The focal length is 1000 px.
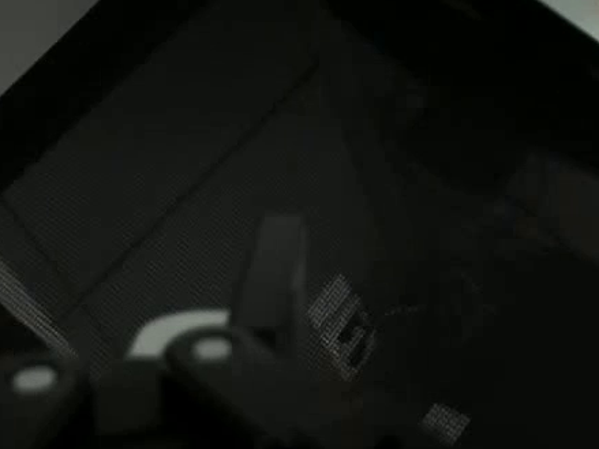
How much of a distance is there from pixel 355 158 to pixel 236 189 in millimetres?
80

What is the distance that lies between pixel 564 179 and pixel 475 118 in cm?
7.1

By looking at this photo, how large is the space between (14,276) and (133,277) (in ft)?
0.239

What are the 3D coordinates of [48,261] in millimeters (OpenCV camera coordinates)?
(-157, 22, 655)

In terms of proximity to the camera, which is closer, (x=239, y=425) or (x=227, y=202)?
(x=239, y=425)

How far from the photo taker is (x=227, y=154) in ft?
2.189

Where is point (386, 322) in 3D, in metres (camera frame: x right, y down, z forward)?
(0.056, 0.062, 0.643)

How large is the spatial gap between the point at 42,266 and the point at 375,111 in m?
0.235

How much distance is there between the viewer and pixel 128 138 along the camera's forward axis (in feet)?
2.196

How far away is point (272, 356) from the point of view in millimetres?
118

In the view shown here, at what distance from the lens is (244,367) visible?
4.51 inches

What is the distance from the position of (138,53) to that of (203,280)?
0.514 feet

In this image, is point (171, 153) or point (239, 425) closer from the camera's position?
point (239, 425)

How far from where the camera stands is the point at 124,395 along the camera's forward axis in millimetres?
118

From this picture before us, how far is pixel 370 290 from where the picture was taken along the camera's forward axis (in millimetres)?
647

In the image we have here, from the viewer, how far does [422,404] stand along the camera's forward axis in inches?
24.83

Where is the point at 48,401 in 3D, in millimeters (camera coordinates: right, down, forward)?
(-26, 18, 108)

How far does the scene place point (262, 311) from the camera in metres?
0.129

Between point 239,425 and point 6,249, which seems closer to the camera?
point 239,425

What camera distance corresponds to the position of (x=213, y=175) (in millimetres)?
665

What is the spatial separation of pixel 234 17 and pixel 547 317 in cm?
28.6
